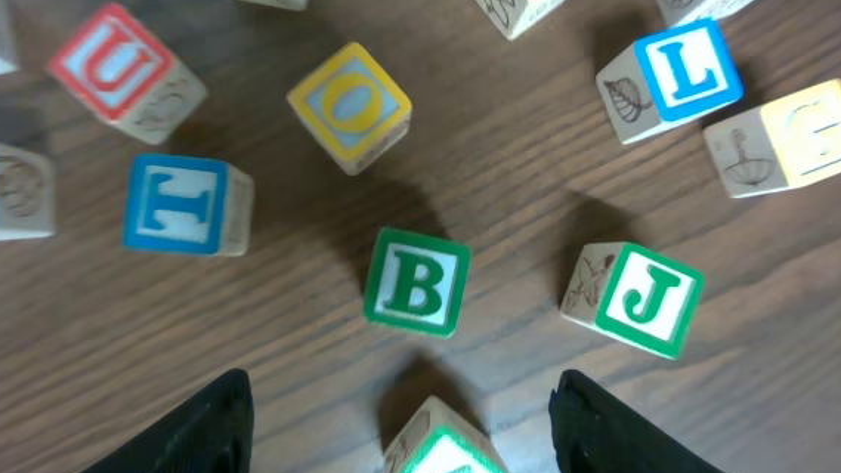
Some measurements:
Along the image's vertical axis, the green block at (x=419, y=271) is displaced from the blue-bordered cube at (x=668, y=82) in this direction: down.
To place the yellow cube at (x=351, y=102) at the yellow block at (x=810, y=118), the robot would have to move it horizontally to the right in the image.
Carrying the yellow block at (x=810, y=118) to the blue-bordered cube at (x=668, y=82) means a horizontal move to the left in the frame.
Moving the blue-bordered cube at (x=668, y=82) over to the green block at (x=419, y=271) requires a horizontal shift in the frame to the left.
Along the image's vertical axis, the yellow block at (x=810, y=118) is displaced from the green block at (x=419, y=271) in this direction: up.
